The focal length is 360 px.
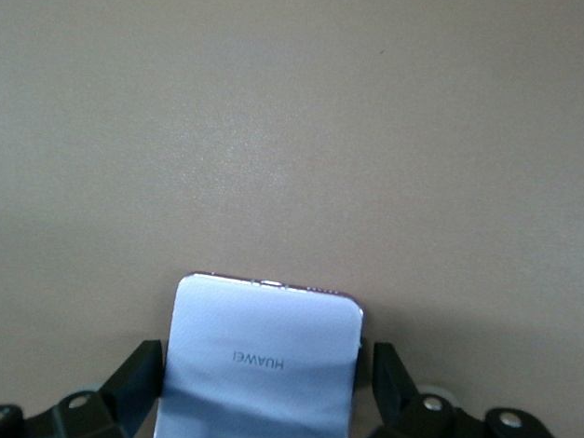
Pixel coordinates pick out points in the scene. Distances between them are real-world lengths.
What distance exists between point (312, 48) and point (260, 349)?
0.439ft

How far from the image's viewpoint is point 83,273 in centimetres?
16.2

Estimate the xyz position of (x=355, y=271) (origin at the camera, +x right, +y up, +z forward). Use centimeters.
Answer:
(2.8, -2.3, 15.7)

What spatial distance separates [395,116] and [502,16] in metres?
0.069

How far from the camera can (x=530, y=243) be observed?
0.154 metres

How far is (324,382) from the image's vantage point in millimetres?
137

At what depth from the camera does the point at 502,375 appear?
15.0 centimetres

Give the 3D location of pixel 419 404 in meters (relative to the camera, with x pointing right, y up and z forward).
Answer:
(0.037, -0.055, 0.104)

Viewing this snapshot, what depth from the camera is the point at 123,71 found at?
0.558ft

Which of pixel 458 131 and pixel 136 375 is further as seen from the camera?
pixel 458 131

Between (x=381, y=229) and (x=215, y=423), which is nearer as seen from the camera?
(x=215, y=423)

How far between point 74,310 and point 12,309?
2.9 centimetres

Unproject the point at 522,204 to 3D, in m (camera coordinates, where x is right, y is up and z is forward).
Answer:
(0.101, 0.006, 0.156)

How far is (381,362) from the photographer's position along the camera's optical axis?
13.3 cm

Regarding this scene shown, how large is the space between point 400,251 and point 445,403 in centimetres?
6.7

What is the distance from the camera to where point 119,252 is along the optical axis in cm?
16.3

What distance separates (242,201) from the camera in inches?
6.38

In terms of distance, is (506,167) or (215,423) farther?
(506,167)

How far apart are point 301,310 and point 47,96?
156mm

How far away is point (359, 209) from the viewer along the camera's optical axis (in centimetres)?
15.9
